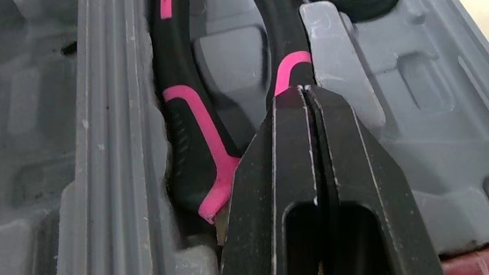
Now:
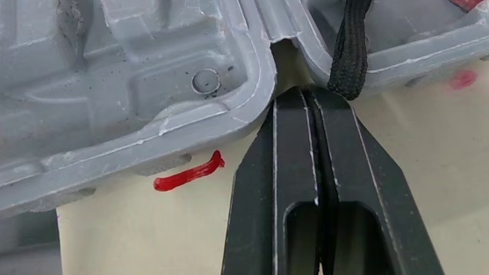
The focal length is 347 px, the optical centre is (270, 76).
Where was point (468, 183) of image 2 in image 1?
out of view
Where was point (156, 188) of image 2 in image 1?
out of view
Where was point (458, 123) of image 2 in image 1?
out of view
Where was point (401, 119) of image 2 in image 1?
out of view
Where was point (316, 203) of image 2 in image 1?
on the gripper
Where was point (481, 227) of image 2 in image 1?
out of view
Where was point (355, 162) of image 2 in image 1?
on the gripper
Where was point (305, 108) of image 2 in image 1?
on the gripper
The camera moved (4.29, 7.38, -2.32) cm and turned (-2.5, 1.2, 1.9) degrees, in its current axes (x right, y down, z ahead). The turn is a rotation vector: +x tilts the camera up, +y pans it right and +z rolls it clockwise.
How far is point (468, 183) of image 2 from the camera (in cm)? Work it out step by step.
Match in image 1: out of view, so can't triangulate
Estimated depth ≈ 9.7 cm
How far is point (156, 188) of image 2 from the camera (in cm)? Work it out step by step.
Match in image 1: out of view, so can't triangulate
Estimated depth ≈ 9.0 cm
